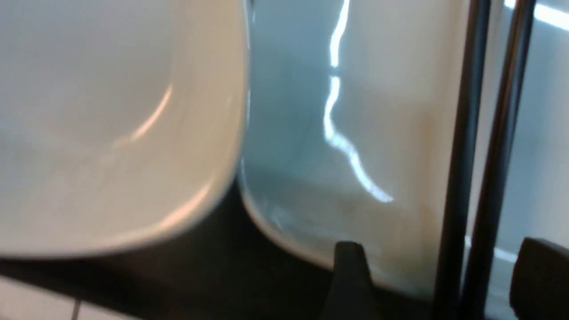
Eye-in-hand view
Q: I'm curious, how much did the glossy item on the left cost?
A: Can't tell from the photo.
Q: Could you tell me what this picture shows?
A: It's a blurry close-up of glossy, pale dish-like pieces with curved edges, with two thin dark rods running down the right side and dark gripper tips at the bottom.
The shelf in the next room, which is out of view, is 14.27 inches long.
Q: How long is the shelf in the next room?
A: 14.27 inches
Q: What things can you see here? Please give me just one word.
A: Dishes
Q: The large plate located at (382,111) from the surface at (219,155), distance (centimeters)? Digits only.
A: 6.3
